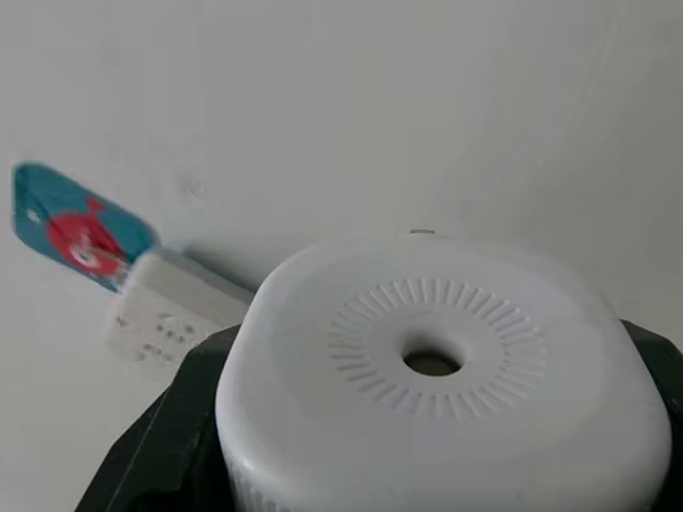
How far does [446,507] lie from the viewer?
53mm

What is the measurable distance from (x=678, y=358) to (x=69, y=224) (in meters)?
0.325

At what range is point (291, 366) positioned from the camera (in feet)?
0.212

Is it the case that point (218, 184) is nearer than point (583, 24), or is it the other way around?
point (583, 24)

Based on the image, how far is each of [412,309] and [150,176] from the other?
25.0 centimetres

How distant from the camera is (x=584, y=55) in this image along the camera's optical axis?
0.212m

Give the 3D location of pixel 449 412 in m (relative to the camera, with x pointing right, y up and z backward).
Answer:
(0.013, -0.019, -0.061)

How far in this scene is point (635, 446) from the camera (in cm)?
5.7

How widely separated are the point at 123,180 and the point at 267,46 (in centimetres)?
11.7

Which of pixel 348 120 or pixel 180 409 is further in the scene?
pixel 348 120

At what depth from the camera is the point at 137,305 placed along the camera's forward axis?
30.9 cm

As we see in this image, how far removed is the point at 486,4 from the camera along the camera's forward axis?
0.683ft

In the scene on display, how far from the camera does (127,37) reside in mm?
254

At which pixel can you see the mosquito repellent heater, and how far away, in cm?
(442,409), 6.1 cm

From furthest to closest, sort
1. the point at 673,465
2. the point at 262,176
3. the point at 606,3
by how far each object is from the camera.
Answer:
the point at 262,176, the point at 606,3, the point at 673,465

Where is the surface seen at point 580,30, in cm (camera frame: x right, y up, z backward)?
(9.9, 9.3, -20.7)

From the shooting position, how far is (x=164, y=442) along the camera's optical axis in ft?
0.200

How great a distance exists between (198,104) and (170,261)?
9.1 centimetres
